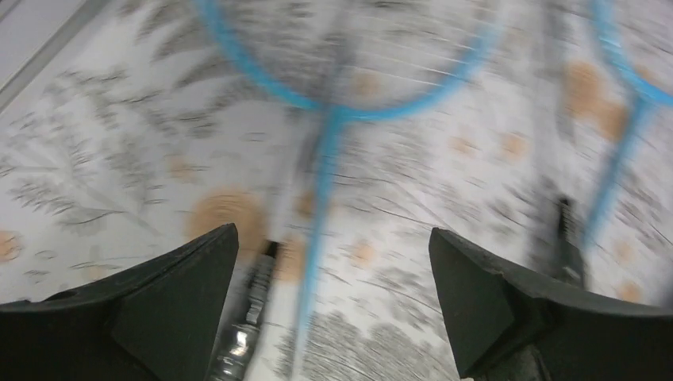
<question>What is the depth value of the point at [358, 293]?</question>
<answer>about 22.9 centimetres</answer>
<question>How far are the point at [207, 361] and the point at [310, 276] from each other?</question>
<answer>about 10.5 centimetres</answer>
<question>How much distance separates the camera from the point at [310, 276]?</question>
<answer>about 22.0 centimetres</answer>
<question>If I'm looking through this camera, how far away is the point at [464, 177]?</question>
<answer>about 23.6 centimetres</answer>
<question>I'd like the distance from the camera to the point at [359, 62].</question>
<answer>about 21.1 centimetres</answer>
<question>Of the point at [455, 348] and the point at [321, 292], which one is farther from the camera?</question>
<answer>the point at [321, 292]</answer>
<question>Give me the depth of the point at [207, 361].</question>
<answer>about 11.9 centimetres</answer>
